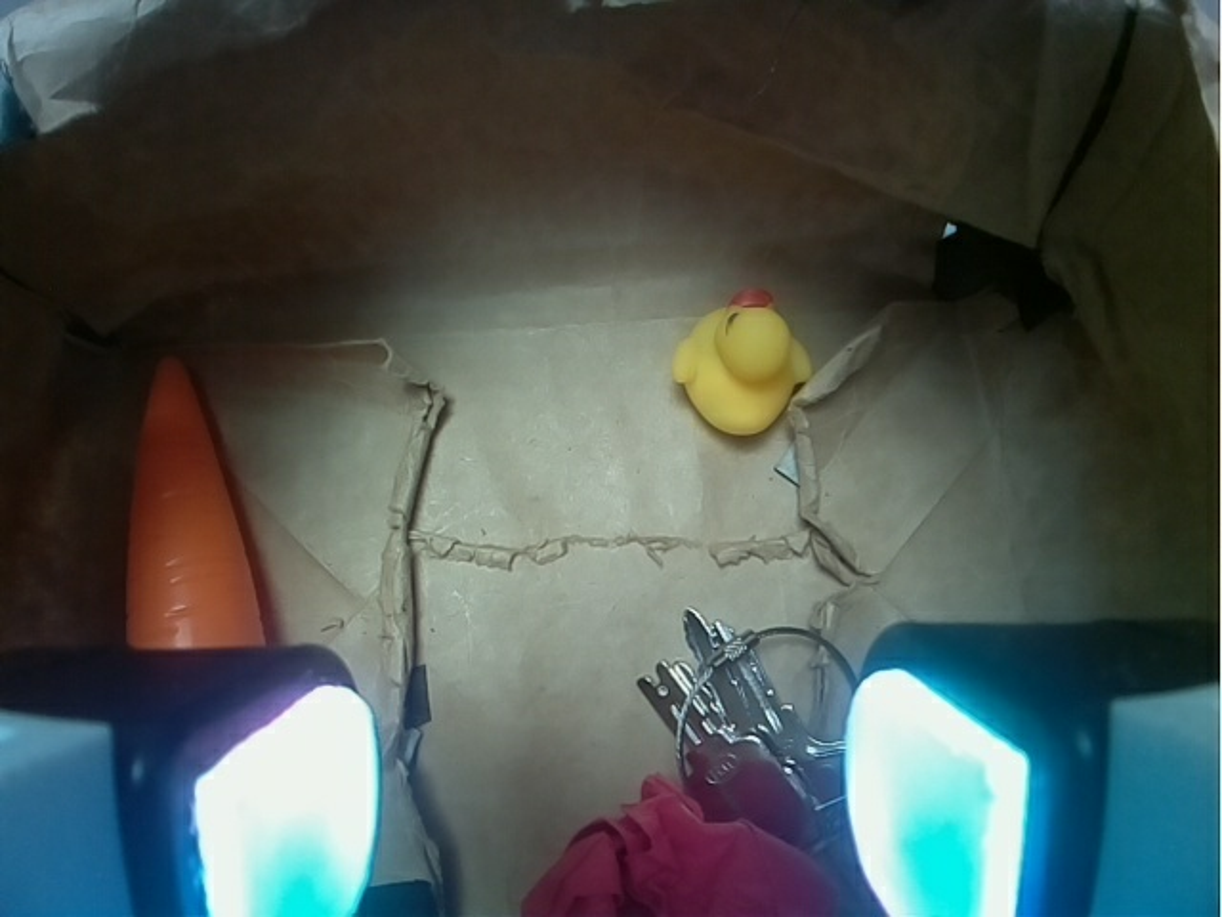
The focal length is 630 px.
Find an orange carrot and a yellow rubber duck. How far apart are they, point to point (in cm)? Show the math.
Orange carrot: at (193, 600), depth: about 14.3 cm
Yellow rubber duck: at (739, 367), depth: about 15.8 cm
Difference across the image: about 14.2 cm
Depth difference = 15.8 - 14.3 = 1.5 cm
Total distance = sqrt(difference across the image^2 + depth difference^2) = sqrt(14.2^2 + 1.5^2) = 14.3 cm
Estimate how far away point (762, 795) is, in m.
0.15
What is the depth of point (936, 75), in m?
0.10
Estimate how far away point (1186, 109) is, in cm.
7.3
